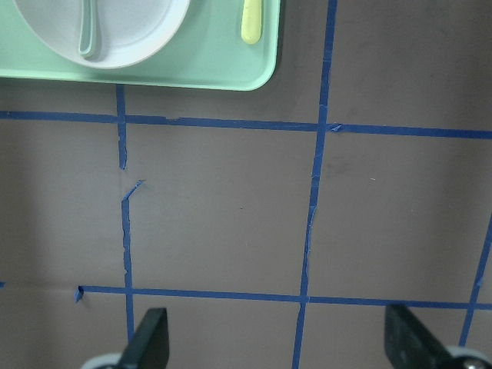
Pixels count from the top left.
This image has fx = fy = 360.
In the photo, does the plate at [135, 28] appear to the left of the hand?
Yes.

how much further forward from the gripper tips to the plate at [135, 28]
Approximately 27 centimeters.

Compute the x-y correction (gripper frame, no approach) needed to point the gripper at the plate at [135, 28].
14 centimeters left, then 21 centimeters up.

